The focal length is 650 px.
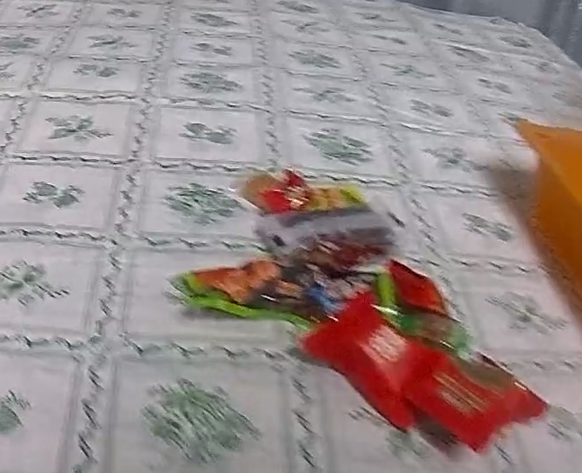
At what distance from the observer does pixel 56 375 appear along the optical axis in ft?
0.99

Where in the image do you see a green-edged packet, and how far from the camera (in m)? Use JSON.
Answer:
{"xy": [235, 291], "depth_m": 0.346}

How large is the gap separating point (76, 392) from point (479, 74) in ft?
1.91

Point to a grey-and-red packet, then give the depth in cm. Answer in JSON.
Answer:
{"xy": [313, 214], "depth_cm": 40.9}

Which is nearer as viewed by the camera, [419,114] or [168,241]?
[168,241]

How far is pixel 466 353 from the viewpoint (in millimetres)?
359

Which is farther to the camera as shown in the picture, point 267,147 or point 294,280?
point 267,147

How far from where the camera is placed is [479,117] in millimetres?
609

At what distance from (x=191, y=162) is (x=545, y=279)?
0.869 feet

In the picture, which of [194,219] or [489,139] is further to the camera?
[489,139]

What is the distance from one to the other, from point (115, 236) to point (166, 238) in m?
0.03

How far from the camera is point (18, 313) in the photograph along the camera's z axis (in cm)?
32.9

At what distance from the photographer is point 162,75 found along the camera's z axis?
1.853 feet

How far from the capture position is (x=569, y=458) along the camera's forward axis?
308 millimetres

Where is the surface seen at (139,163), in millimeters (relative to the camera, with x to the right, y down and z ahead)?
(-109, -55, 460)

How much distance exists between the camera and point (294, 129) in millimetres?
526

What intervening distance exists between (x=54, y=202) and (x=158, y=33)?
1.010ft

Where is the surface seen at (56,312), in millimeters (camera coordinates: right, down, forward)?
(-126, 39, 334)

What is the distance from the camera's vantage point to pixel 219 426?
0.29 metres
